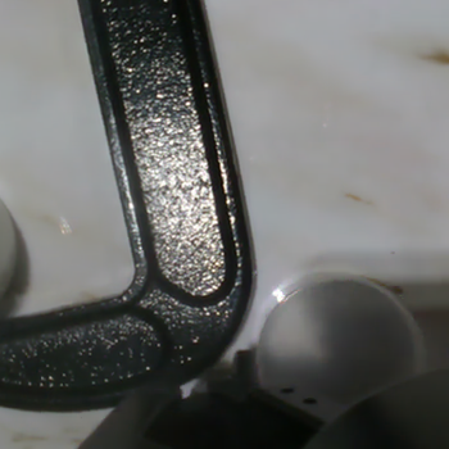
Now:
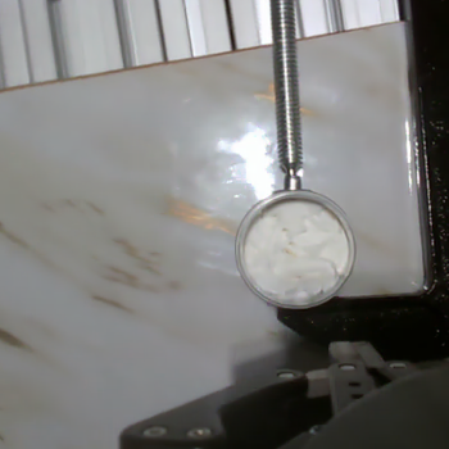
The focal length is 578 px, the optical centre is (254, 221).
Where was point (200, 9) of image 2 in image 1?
out of view
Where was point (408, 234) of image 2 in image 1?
[113, 202]
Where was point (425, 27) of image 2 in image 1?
out of view
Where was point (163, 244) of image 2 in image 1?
out of view
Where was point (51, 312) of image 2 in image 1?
out of view
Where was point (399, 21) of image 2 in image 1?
out of view
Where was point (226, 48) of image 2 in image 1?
out of view
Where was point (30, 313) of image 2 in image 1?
out of view
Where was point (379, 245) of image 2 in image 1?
[71, 226]
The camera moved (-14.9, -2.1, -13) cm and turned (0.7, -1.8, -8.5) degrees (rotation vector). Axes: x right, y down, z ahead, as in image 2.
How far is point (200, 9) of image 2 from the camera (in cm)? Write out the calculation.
In image 1: out of view, so can't triangulate
Depth by eye ≈ 38.6 cm
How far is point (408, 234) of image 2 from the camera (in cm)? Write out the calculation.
In image 1: (113, 202)
Lens distortion: small
Corrected for the turn = (113, 202) rotated by (-0.7, 1.8, 8.5) degrees = (136, 190)
Disparity in x = 136 − 408 = -272 px
Pixels from centre = 136 − 254 = -118 px
Depth = (focal length × move right − pixels from centre × move ahead) / disparity = (578 × (-14.9) − (-118) × (-13)) / (-272) = (-8612.2 − 1534) / (-272) = -10146.2 / (-272) = 37.3 cm
